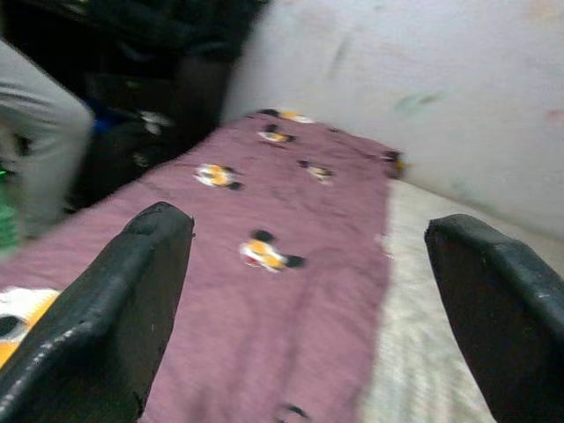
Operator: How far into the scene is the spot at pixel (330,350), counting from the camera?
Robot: about 561mm
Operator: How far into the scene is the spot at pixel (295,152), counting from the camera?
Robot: about 1174mm
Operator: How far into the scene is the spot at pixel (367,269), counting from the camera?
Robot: about 777mm
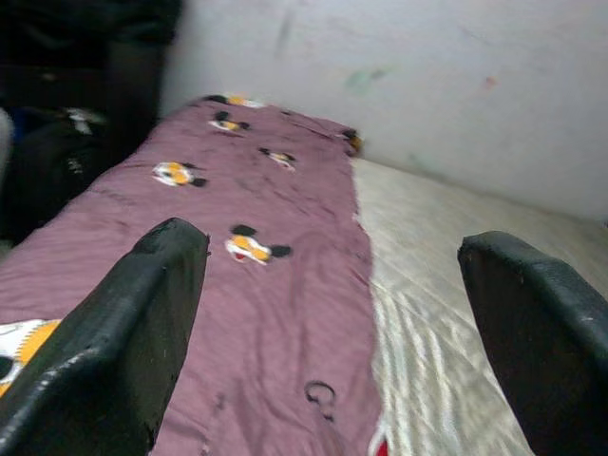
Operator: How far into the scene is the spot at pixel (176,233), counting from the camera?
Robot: about 86mm
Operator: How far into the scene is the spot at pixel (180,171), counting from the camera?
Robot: about 954mm
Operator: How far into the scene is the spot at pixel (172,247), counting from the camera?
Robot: about 79mm
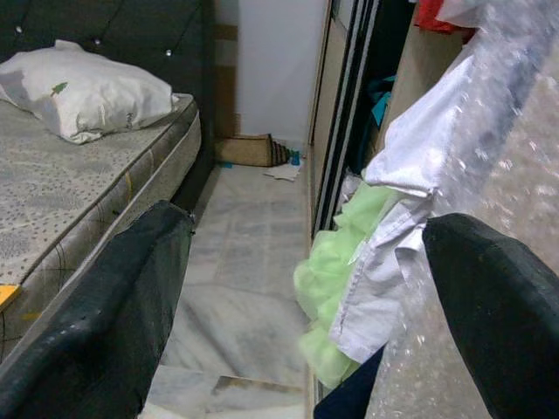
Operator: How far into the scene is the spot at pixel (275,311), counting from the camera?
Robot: about 1046mm
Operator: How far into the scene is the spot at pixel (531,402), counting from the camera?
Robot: about 65mm
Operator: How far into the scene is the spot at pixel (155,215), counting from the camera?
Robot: about 85mm
